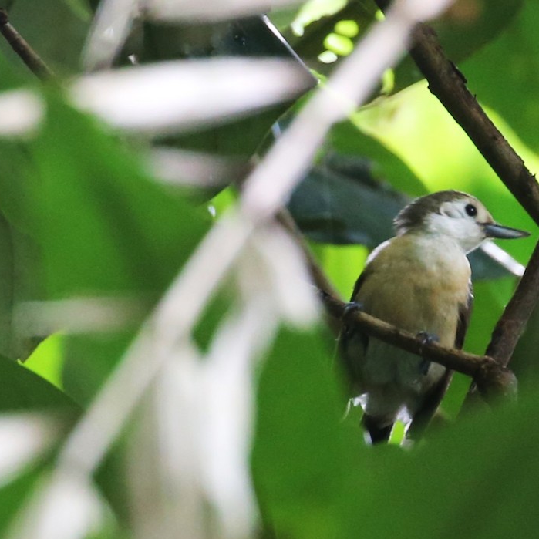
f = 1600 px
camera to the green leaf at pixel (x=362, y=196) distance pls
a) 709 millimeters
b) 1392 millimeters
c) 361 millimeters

a

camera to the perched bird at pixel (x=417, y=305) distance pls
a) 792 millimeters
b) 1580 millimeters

a

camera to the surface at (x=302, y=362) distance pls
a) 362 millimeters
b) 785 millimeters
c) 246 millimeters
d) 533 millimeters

a

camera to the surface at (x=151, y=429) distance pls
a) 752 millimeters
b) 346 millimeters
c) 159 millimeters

b

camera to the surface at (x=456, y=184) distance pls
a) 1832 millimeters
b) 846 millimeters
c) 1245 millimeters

b

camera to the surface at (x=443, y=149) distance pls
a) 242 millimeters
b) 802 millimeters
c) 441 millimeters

b

